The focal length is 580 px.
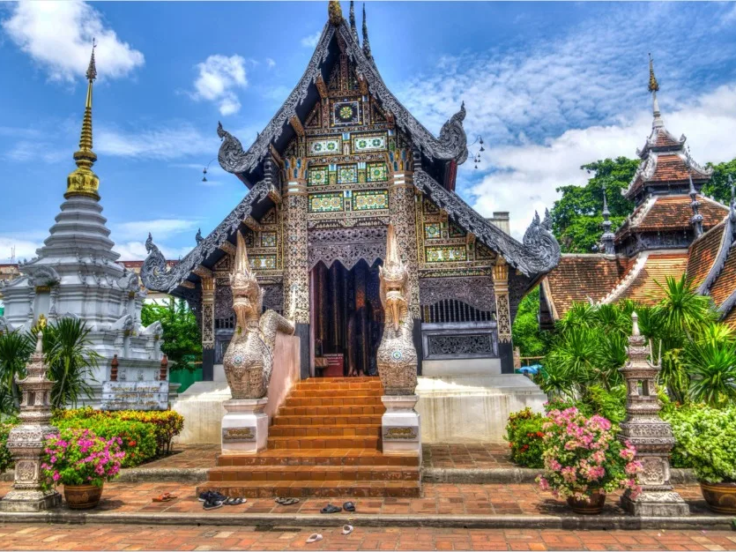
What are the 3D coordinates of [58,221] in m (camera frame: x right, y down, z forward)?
(-9.41, -1.65, 17.28)

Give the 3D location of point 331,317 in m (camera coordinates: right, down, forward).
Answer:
(-0.88, 1.01, 13.95)

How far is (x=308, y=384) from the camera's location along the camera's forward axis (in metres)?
10.2

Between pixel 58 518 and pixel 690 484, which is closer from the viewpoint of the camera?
pixel 58 518

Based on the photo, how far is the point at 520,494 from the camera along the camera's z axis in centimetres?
687

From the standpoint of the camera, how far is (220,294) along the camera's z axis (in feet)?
37.2

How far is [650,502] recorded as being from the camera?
5757mm

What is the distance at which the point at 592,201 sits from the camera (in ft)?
102

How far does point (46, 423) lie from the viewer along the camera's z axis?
668cm

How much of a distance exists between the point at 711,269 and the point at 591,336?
8.56 meters

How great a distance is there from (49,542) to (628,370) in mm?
6073

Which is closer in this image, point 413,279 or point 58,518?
point 58,518

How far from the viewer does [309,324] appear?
1110cm

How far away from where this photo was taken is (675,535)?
5.41 m

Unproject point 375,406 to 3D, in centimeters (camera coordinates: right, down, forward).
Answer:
(12, 209, 922)

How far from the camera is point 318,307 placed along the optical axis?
1272 cm

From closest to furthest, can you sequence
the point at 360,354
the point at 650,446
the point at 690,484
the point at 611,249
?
1. the point at 650,446
2. the point at 690,484
3. the point at 360,354
4. the point at 611,249

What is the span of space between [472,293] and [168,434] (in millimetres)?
5862

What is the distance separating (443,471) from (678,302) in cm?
488

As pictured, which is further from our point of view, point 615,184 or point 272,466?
point 615,184

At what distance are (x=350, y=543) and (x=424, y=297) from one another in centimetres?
607

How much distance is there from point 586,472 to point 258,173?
8.34 m

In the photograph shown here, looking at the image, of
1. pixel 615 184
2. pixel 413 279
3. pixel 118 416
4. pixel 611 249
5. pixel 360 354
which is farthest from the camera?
pixel 615 184
